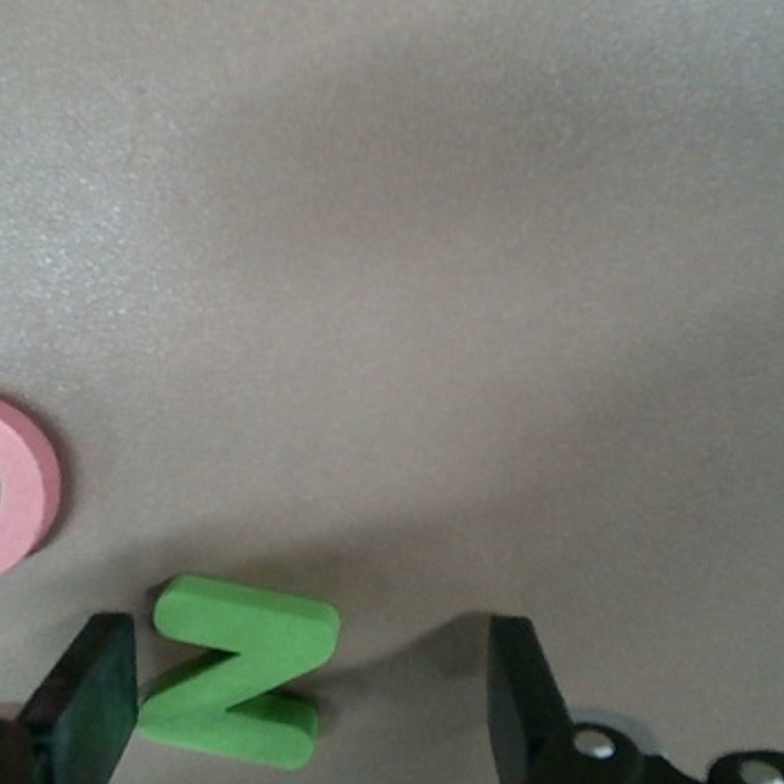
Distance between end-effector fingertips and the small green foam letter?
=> 20mm
